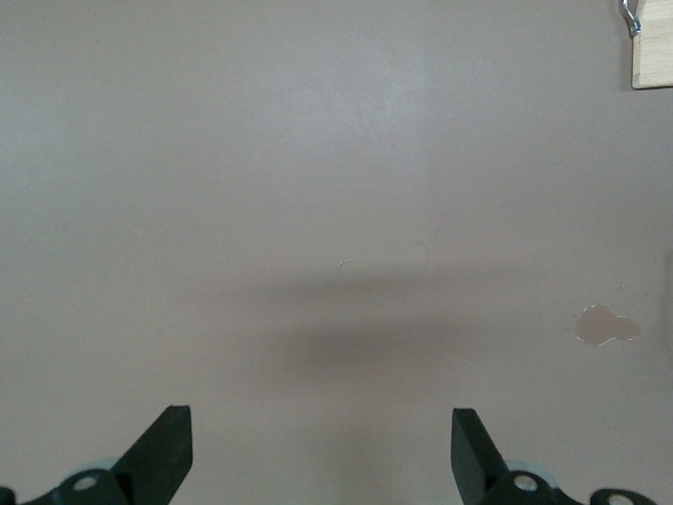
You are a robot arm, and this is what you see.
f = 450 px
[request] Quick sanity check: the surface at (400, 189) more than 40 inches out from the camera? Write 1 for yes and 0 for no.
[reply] 0
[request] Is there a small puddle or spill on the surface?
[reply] Yes, on the right side.
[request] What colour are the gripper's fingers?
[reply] The gripper's fingers are black.
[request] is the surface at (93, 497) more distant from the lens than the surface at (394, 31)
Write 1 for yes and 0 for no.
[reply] 0
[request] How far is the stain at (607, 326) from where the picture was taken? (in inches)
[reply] 22.9 inches.
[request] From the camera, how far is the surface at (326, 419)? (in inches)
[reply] 25.1 inches.
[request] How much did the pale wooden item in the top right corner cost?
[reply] The photo doesn't show what the wooden item cost, so I can't tell.
